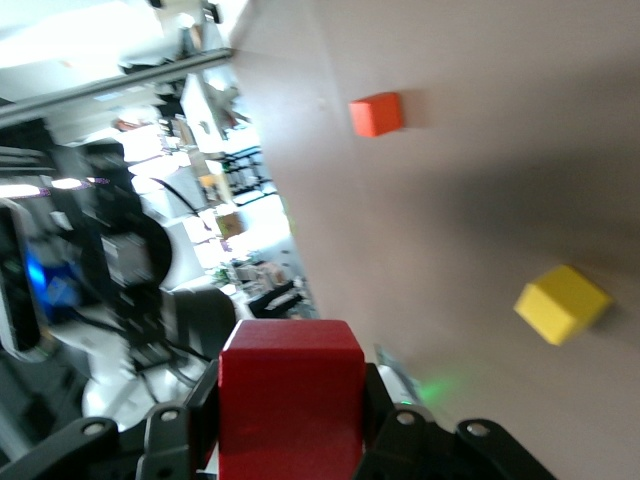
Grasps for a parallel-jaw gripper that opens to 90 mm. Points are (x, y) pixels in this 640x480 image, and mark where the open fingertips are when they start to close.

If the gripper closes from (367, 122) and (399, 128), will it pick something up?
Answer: Yes

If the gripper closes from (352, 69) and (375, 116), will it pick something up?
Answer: No

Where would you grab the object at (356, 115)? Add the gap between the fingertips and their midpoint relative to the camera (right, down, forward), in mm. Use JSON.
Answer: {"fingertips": [[369, 89], [392, 137]], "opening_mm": 78, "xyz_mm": [82, -182, 548]}

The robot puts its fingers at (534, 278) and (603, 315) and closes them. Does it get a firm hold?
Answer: Yes

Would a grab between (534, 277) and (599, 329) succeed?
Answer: Yes

